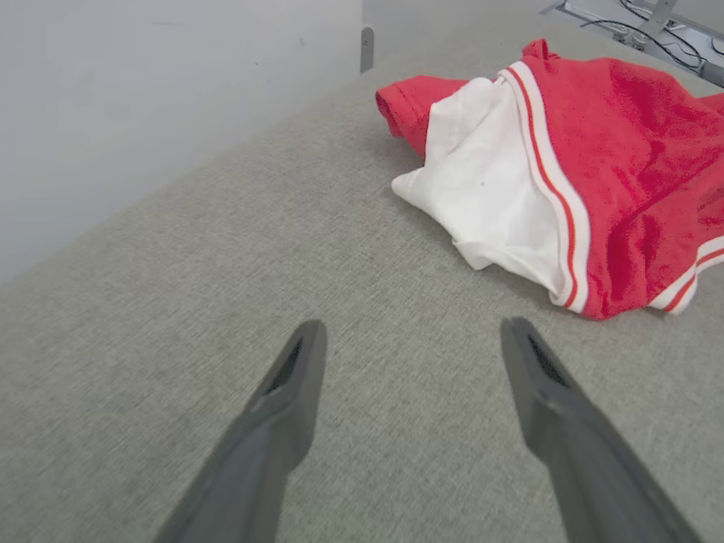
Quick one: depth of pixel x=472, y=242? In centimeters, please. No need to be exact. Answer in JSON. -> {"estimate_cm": 25}
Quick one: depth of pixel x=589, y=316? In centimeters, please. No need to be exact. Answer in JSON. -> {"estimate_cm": 23}
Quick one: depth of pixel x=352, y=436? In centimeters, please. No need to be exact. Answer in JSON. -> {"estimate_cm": 19}
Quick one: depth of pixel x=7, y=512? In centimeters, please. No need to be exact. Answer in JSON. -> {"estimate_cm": 17}
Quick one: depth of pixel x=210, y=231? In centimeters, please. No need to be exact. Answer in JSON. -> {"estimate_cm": 28}
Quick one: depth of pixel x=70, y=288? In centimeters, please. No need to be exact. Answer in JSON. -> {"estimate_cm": 25}
